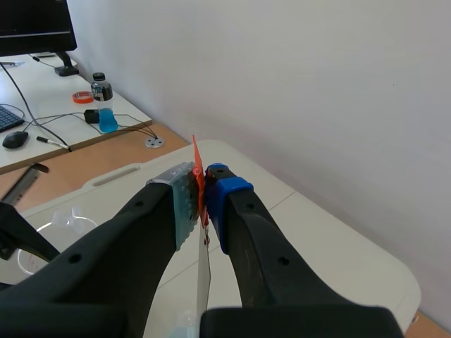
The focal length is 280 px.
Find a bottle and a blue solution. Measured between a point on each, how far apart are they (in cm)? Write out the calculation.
Bottle: pixel (101, 87), depth ≈ 95.7 cm
Blue solution: pixel (107, 121), depth ≈ 105.7 cm
Gap across the image ≈ 10.4 cm
Depth gap = 105.7 - 95.7 = 10.0 cm
Distance = √(gap across the image² + depth gap²) = √(10.4² + 10.0²) = 14.4 cm
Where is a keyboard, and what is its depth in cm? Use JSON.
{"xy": [11, 122], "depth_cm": 102.4}
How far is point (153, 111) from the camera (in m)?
1.18
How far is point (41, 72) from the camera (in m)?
1.43
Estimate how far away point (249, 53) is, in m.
0.71
